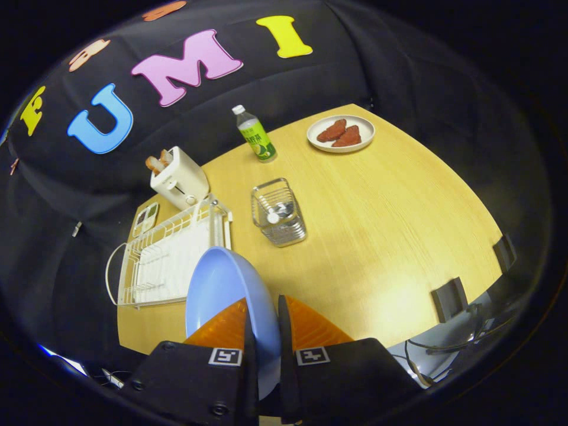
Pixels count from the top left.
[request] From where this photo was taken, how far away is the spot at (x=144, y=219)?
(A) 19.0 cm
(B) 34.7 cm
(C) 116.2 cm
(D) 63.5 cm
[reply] (D)
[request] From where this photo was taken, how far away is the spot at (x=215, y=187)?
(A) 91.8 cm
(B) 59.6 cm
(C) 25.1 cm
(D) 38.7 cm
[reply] (B)
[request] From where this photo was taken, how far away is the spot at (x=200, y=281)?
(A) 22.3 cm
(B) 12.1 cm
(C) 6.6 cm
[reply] (A)
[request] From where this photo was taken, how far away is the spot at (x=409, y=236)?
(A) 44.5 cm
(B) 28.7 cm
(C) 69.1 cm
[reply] (B)
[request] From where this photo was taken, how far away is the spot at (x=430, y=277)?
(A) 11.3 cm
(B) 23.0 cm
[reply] (B)
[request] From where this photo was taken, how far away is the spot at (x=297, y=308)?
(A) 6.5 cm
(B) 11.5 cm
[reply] (B)
